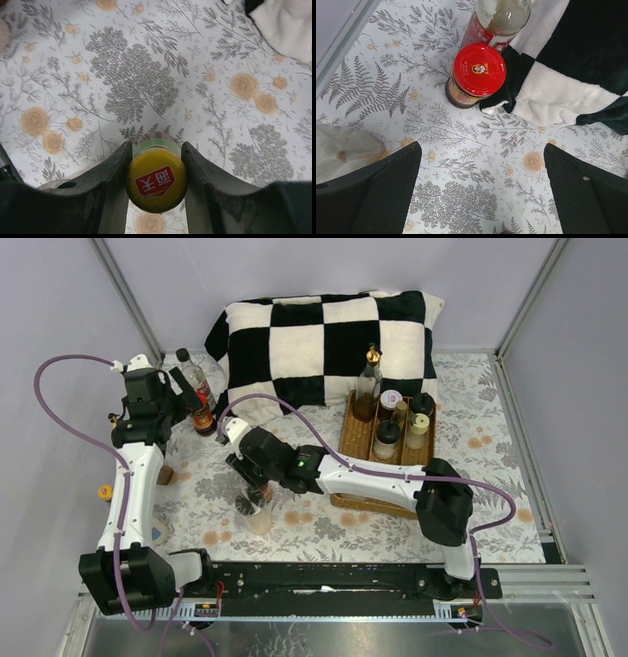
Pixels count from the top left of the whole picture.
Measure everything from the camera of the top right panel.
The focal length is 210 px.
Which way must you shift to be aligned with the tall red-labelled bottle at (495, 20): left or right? Right
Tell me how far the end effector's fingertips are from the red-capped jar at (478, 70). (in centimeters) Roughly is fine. ~13 centimeters
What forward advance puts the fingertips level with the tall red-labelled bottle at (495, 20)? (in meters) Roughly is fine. ~0.15 meters
